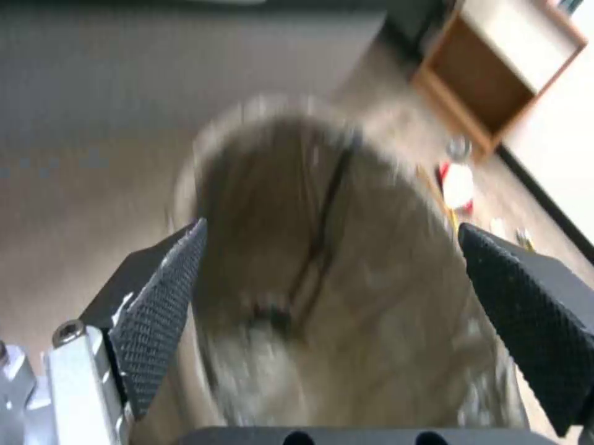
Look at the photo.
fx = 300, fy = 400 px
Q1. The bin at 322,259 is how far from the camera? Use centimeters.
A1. 31.5 centimeters

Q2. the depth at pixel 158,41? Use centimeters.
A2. 37.2 centimeters

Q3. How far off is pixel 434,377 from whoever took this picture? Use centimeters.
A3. 25.3 centimeters

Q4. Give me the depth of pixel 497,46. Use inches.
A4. 39.3 inches

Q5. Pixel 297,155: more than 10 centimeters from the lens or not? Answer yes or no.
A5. yes

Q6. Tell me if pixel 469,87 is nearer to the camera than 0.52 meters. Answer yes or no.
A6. no

